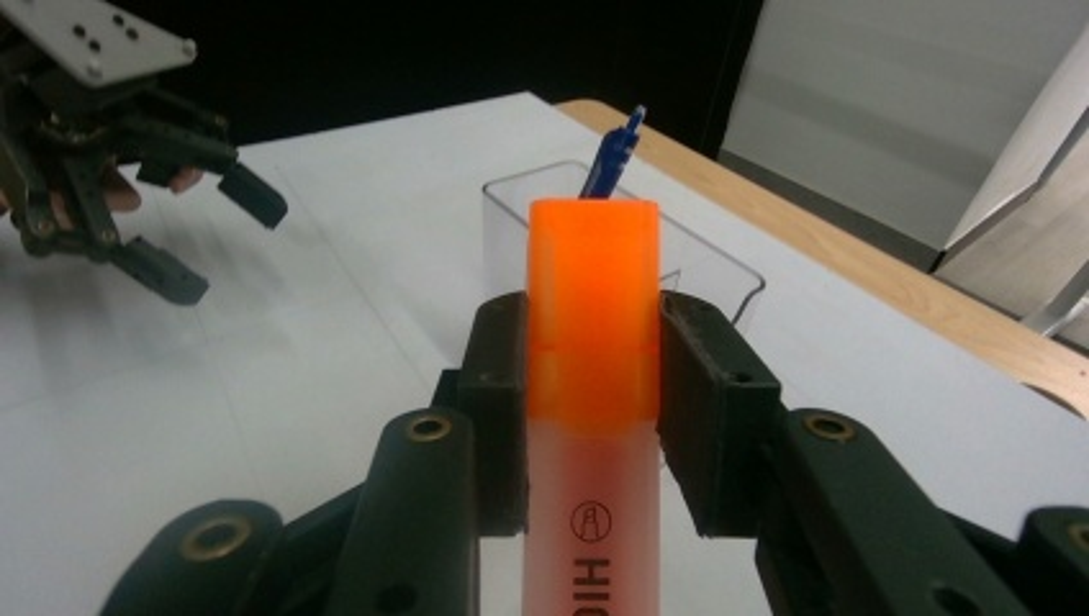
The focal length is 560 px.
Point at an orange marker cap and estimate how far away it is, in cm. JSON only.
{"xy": [592, 286], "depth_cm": 9.5}
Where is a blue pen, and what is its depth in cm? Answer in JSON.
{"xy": [615, 152], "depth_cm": 25.8}
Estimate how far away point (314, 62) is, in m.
0.891
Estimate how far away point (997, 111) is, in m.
1.288
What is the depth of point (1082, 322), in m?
1.378
